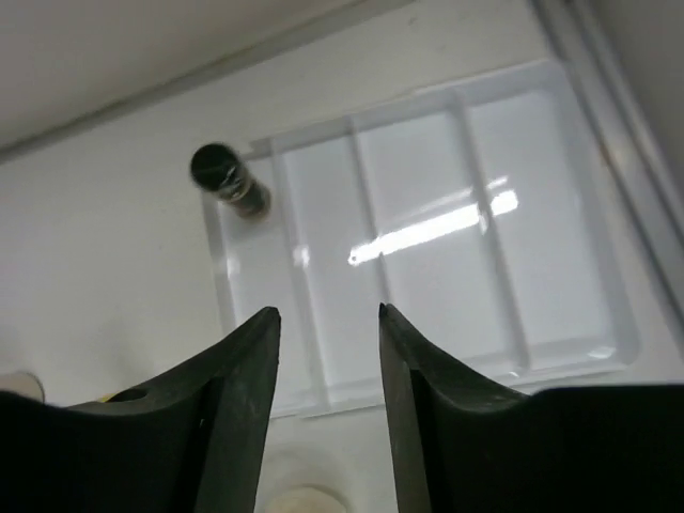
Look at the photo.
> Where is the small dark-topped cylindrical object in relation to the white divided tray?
It is in the narrow left-hand section of the tray, near the upper-left corner.
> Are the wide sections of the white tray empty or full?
Empty
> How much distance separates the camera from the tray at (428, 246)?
39.4cm
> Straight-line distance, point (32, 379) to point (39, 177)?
22.2cm
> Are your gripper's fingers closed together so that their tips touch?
No, there is a gap between the fingertips.
